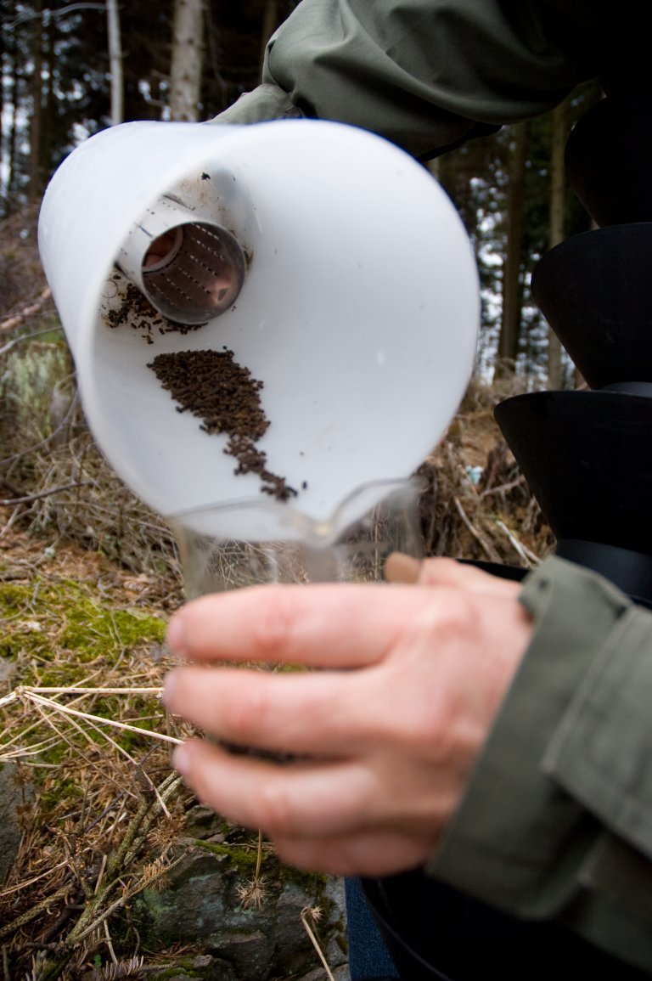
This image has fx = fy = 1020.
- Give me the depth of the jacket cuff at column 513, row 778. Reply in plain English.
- The camera sees the jacket cuff at column 513, row 778 at a depth of 34.8 cm.
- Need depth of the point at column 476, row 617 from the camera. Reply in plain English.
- Measured from the camera, the point at column 476, row 617 is 36.0 cm away.
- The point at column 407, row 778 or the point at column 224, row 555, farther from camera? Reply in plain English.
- Of the point at column 407, row 778 and the point at column 224, row 555, the one farther from the camera is the point at column 224, row 555.
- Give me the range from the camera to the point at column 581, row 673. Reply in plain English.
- The point at column 581, row 673 is at a depth of 35.1 cm.
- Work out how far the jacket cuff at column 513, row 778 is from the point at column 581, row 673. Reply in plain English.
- The Euclidean distance from the jacket cuff at column 513, row 778 to the point at column 581, row 673 measures 4.3 cm.
